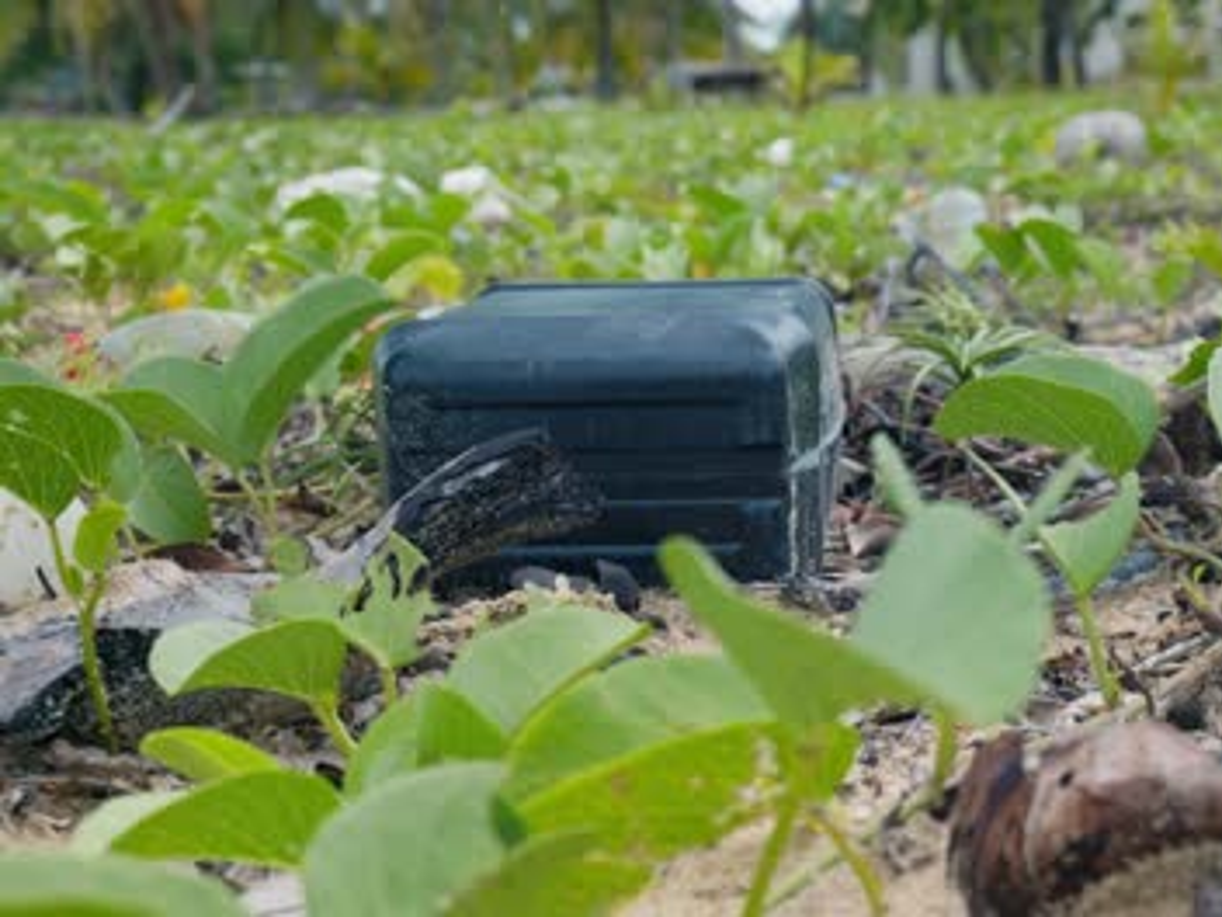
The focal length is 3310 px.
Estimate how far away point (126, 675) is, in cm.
106.7
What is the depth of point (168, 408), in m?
1.118
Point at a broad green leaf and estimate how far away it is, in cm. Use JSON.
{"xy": [630, 717], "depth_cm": 80.2}
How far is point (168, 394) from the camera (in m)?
1.126
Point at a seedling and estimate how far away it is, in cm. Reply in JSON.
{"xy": [1091, 439], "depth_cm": 102.0}
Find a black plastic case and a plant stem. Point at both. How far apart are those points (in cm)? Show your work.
Black plastic case: at (637, 411), depth ≈ 123.1 cm
Plant stem: at (88, 637), depth ≈ 101.6 cm
Difference across the image ≈ 17.3 cm
Depth difference = 123.1 − 101.6 = 21.5 cm
Total distance = √(difference across the image² + depth difference²) = √(17.3² + 21.5²) = 27.6 cm
